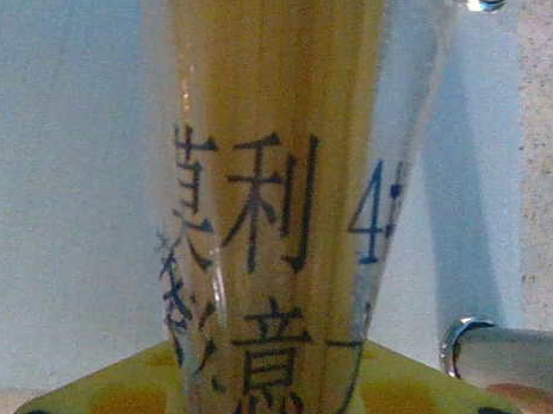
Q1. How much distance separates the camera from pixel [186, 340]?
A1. The distance between the lens and pixel [186, 340] is 0.065 metres.

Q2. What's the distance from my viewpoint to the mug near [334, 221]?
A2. The camera can't see the mug from here.

